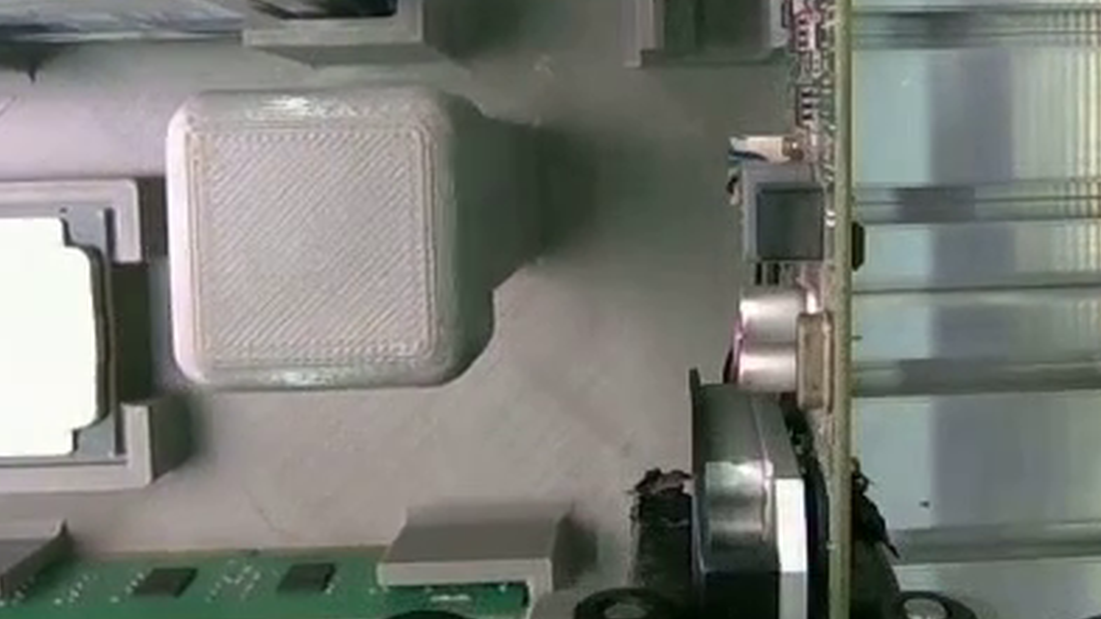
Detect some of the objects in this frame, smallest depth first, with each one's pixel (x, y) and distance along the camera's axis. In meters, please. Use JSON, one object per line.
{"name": "gray plastic block", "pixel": [357, 236], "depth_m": 0.102}
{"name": "gray plastic block", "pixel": [536, 547], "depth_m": 0.228}

